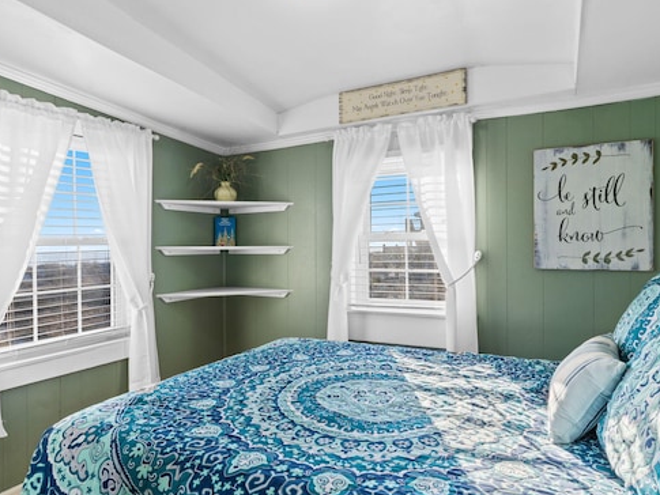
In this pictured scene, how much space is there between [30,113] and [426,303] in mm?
2745

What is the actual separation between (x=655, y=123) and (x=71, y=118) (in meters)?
3.43

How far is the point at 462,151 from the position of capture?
295cm

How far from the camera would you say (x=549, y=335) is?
279 cm

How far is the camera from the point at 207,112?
2.96 m

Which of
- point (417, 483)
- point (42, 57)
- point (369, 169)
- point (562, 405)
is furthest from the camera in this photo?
point (369, 169)

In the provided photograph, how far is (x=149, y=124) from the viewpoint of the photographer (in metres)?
3.13

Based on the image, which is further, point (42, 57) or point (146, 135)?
point (146, 135)

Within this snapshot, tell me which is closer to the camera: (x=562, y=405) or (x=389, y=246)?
(x=562, y=405)

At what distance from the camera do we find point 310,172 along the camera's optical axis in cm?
356

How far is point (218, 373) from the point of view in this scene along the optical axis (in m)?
2.05

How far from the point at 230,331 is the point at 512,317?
2346 millimetres

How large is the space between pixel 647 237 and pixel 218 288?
10.1 ft

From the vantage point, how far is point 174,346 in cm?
337

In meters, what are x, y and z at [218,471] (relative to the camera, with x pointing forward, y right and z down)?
(1.21, -0.31, 0.63)

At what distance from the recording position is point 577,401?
4.35 feet

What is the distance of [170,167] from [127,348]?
4.54 ft

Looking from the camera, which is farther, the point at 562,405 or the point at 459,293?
the point at 459,293

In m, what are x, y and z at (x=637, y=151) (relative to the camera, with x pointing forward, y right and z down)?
(2.56, 1.80, -0.56)

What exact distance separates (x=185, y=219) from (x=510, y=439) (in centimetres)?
289

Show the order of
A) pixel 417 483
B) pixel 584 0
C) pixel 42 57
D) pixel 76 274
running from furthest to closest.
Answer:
pixel 76 274 → pixel 42 57 → pixel 584 0 → pixel 417 483

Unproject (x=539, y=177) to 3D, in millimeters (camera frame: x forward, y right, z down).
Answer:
(2793, 1342, -447)

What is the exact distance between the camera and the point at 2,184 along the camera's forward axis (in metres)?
2.25
